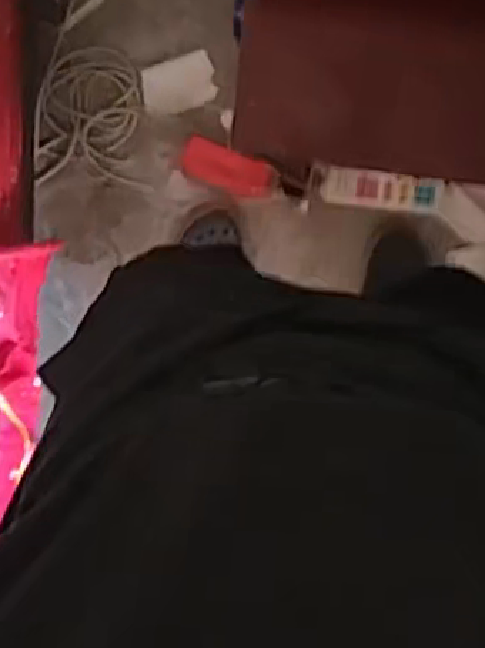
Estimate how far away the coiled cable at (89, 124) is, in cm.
119.7
